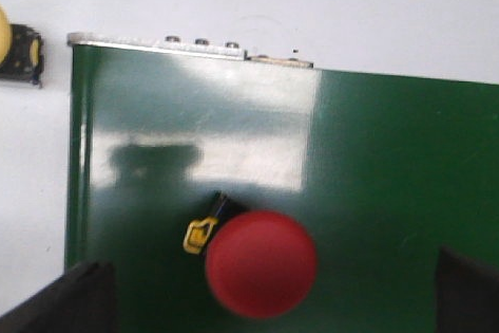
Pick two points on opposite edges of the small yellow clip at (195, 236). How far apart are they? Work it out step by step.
Real span ~ 1.9 cm
Opposite edges: (187, 252), (207, 217)
Span in the image = sqrt((207 - 187)**2 + (252 - 217)**2) = 40 px
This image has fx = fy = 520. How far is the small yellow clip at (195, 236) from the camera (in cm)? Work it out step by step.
Distance from the camera = focal length * real span / span in the image = 520 * 1.9 / 40 = 24.7 cm
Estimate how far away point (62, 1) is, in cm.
29.5
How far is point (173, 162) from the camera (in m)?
0.244
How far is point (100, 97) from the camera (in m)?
0.236
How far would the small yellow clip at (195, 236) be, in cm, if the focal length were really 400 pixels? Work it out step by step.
Distance from the camera = focal length * real span / span in the image = 400 * 1.9 / 40 = 19.0 cm
